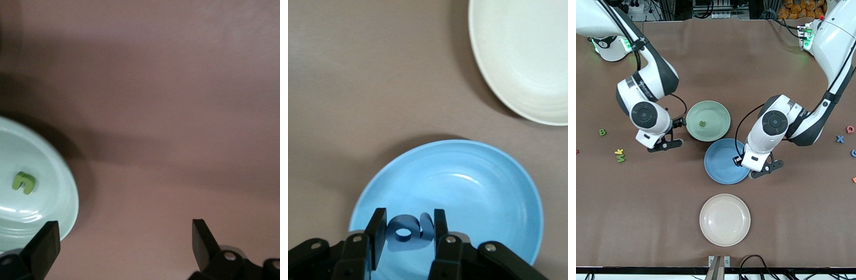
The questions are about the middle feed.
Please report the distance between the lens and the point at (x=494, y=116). 0.242 meters.
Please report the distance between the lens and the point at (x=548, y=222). 0.273 meters.
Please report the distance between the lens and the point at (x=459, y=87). 0.231 meters.
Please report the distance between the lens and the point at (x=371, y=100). 0.218 meters.
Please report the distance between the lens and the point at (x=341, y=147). 0.220 meters.
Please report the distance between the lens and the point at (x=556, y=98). 0.243 meters.
